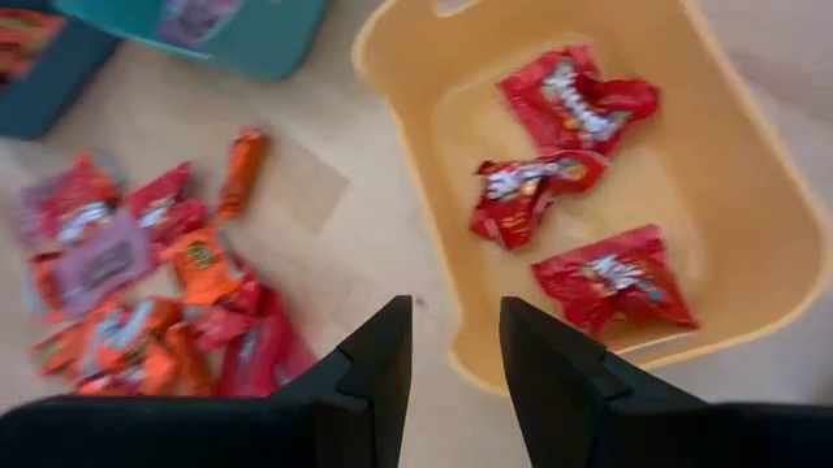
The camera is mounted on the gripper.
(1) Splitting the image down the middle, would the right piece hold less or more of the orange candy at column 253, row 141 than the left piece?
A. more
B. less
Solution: B.
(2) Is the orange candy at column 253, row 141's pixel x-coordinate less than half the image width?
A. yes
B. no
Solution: A.
